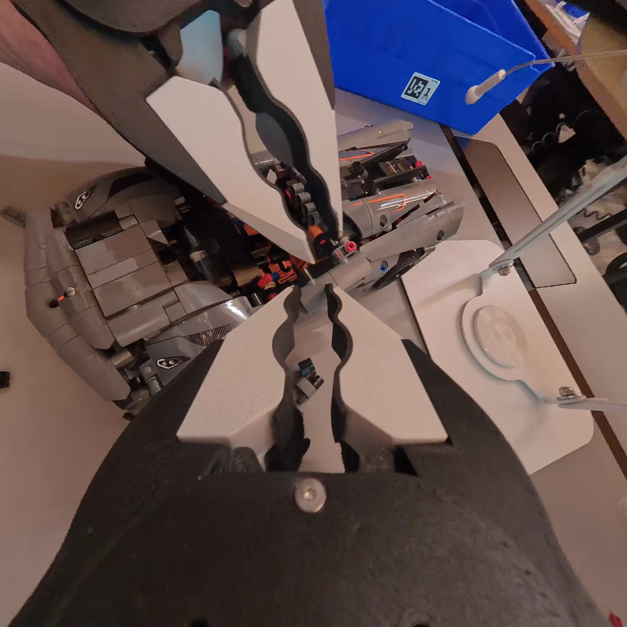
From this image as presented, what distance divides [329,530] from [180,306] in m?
0.117

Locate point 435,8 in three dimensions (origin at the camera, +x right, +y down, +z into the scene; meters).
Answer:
(0.124, -0.312, 0.268)

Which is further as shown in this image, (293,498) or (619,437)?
(619,437)

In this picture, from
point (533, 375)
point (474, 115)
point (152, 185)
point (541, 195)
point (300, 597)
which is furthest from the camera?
point (541, 195)

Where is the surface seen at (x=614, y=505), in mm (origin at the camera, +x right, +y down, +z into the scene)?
(269, 171, 235)

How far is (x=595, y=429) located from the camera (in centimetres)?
26.2

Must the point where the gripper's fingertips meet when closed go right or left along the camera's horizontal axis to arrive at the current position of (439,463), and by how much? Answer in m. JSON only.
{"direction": "right", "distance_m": 0.028}

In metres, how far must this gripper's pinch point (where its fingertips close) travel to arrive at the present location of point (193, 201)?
0.089

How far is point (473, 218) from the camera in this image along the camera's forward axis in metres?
0.331

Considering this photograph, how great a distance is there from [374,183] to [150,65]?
133 mm

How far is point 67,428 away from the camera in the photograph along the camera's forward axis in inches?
5.54

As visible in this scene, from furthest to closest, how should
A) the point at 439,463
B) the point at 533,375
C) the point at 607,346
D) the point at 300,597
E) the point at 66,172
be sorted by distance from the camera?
the point at 607,346 > the point at 533,375 > the point at 66,172 > the point at 439,463 > the point at 300,597

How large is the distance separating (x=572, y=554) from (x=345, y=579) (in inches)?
11.67

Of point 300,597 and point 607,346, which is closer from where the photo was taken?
point 300,597

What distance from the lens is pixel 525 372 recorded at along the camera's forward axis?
252mm

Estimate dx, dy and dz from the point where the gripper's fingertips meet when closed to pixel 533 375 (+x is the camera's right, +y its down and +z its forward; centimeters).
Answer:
(21.2, 7.5, 10.2)

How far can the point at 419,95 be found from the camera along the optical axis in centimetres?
35.3

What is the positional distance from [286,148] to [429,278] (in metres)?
0.186

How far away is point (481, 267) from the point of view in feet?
0.967

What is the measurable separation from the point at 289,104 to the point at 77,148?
194mm

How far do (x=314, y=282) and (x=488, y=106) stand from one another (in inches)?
16.69

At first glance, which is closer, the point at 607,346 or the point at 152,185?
the point at 152,185

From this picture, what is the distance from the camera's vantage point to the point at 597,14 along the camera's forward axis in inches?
5.93

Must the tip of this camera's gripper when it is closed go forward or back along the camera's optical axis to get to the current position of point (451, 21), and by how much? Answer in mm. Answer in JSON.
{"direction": "forward", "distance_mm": 126}

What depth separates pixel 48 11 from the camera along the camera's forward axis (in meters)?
0.072

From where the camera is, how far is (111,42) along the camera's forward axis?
8.0 centimetres

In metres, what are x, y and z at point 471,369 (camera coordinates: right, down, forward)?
(0.143, 0.050, 0.238)
